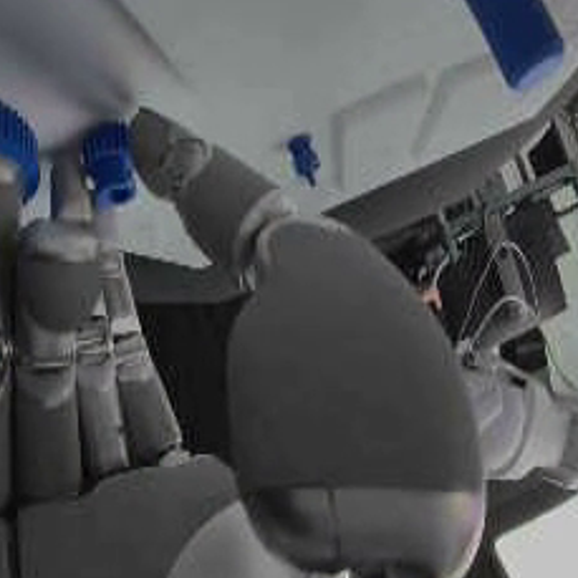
please estimate depth for the spot at (415, 87)
=> 16.1 cm
What is the distance between the spot at (445, 51) and the spot at (119, 92), measured point to point?
=> 14.9 cm
which one is more distant the spot at (59, 21) or the spot at (276, 41)
=> the spot at (276, 41)
I want to know how far the spot at (59, 21) is from the spot at (276, 41).
=> 6.8 cm
distance from the spot at (64, 109) to the spot at (223, 54)?
=> 5.5 cm
For the spot at (119, 92) and the spot at (445, 51), which is farther from the camera?
=> the spot at (445, 51)
How far is the spot at (64, 109) from where the picture was taken?
=> 8.6 cm
